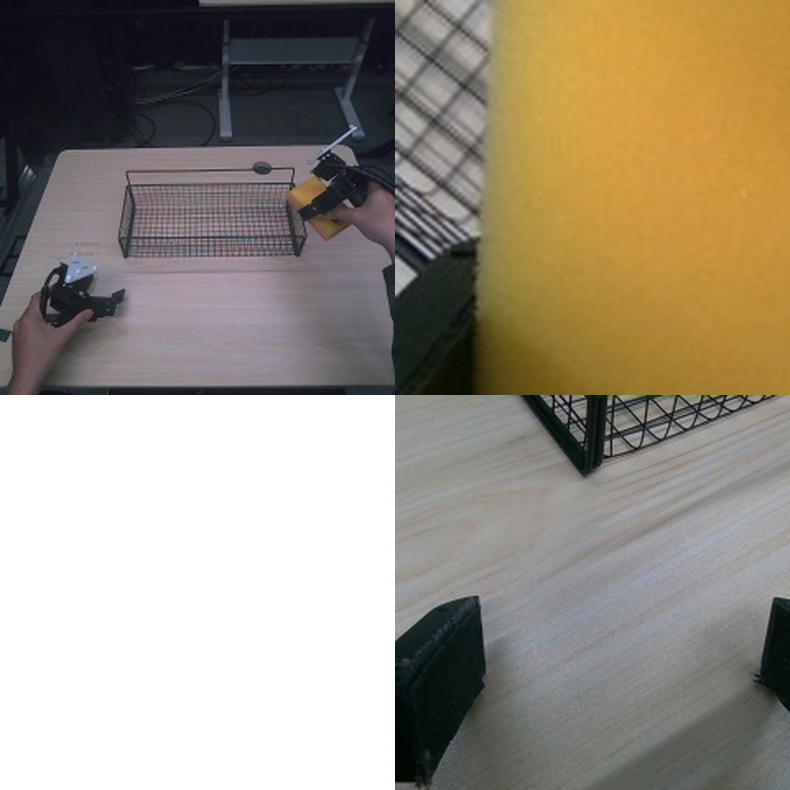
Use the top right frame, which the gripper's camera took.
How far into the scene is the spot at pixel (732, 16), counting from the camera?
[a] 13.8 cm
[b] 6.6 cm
b
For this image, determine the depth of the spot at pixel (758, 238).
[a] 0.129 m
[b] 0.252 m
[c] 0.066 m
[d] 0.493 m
c
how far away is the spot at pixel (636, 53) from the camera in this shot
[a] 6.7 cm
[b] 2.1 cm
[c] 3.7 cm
a
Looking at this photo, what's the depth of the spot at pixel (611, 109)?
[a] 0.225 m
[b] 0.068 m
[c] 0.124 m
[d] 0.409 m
b
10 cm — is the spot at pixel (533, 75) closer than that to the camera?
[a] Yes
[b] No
a
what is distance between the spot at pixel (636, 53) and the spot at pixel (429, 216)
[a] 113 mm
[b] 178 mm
b
